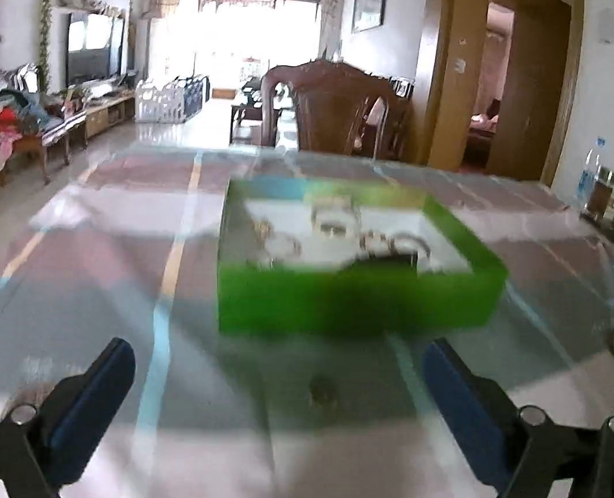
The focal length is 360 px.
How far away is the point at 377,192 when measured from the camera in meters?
0.47

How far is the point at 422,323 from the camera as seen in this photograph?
32.0cm

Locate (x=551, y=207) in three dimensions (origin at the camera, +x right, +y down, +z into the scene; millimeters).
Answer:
(634, -100, 755)

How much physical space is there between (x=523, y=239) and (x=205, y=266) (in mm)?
547

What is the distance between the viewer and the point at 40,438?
0.175 feet

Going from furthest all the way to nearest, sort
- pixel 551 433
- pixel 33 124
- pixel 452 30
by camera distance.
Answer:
pixel 33 124
pixel 452 30
pixel 551 433

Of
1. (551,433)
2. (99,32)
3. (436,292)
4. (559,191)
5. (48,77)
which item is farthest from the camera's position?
(99,32)

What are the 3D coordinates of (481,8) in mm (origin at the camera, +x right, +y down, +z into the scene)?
(1232, -1603, 1791)

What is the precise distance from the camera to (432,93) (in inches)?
84.72

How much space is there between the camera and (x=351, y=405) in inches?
9.75

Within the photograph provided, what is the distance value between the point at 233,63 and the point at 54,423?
616.2cm

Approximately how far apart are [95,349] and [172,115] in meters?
4.86

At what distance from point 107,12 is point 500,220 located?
5.27m

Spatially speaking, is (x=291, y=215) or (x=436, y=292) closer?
(x=436, y=292)

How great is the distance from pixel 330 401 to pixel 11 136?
3084mm

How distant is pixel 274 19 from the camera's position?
4984mm

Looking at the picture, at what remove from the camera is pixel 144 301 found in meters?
0.31

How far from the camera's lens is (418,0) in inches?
95.79

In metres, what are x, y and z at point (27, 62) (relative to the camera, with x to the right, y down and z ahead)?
(-2.732, -1.863, 2.335)

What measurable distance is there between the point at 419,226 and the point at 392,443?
1.088ft

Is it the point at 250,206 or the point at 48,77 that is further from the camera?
the point at 48,77

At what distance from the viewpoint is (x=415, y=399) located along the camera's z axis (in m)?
0.26

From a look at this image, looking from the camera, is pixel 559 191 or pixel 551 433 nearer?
pixel 551 433
